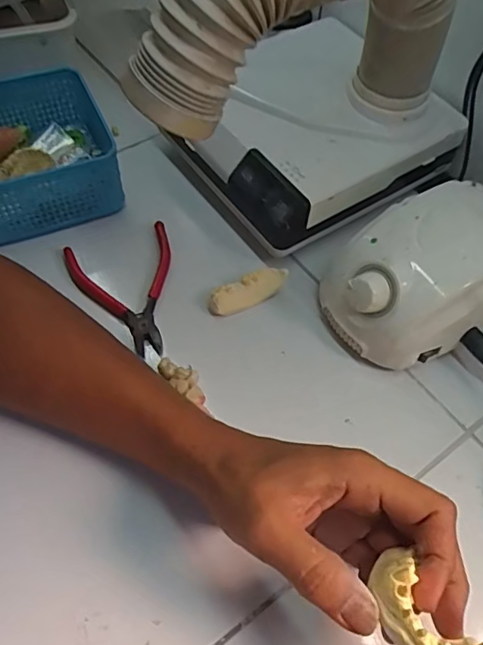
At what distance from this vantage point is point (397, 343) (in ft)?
1.228

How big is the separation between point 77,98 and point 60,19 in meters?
0.068

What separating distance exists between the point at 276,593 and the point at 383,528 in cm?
7.8

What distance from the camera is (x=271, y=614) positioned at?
30.6cm

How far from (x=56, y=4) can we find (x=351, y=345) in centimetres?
39.1

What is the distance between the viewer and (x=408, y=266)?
37.2 cm

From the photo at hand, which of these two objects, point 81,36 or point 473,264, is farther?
point 81,36

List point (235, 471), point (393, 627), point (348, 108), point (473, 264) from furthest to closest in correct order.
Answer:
point (348, 108) → point (473, 264) → point (235, 471) → point (393, 627)

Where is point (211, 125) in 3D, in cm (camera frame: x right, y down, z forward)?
(-1.8, -11.9, 32.4)

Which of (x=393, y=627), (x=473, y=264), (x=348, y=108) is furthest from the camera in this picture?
(x=348, y=108)

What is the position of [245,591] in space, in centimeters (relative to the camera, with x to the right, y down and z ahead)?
(0.3, 16.6, 31.2)

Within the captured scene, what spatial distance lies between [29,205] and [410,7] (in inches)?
11.97

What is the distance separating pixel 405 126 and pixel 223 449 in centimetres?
31.2

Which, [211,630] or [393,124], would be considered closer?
[211,630]

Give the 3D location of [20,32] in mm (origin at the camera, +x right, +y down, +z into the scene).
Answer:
(-194, -253, 472)

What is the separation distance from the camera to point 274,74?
467 millimetres

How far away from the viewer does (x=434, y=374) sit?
426mm

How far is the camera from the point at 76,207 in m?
0.439

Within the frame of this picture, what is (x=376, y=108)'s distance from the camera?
17.34 inches

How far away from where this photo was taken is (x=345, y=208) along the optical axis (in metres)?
0.437

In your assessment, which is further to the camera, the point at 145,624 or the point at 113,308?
the point at 113,308

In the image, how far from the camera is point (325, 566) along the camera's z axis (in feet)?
0.781

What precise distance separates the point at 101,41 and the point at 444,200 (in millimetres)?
377
